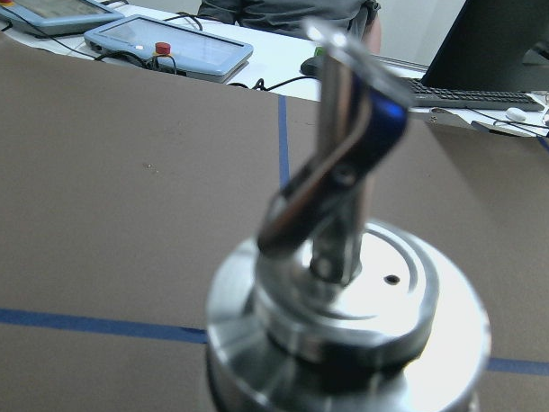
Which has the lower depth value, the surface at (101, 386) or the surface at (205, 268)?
the surface at (101, 386)

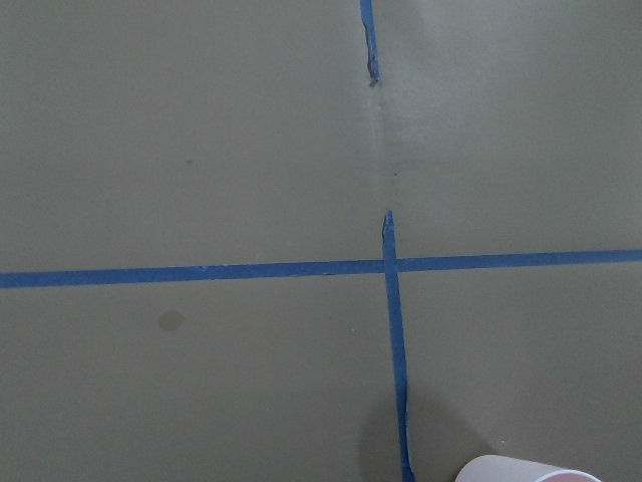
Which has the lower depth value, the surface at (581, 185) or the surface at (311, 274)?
the surface at (311, 274)

